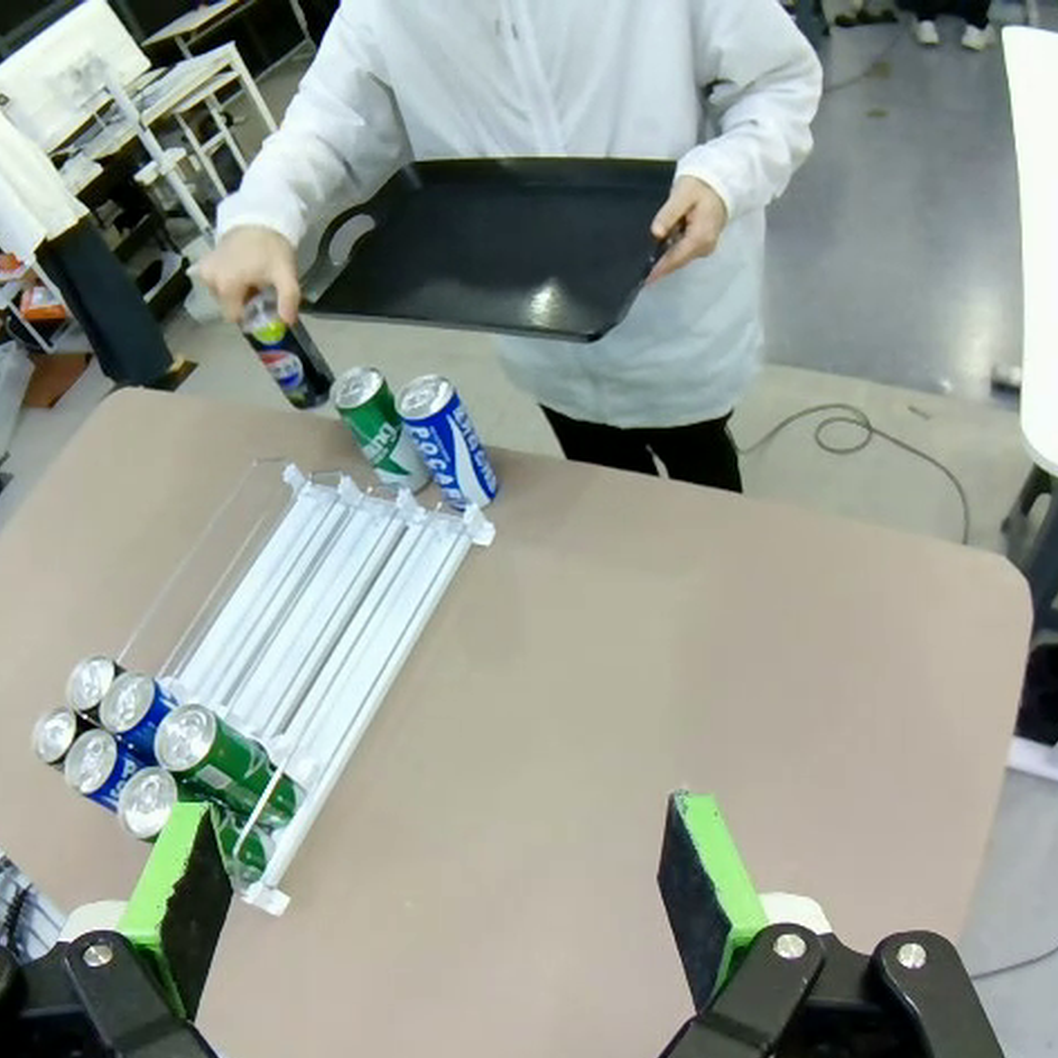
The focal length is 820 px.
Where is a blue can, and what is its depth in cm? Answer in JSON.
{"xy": [438, 420], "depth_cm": 67.4}
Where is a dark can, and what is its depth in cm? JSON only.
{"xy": [97, 763], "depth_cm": 54.6}
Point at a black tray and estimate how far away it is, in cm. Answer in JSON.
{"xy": [532, 247], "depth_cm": 61.6}
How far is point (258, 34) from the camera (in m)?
4.128
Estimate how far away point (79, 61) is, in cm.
228.9
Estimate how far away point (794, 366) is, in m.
1.813
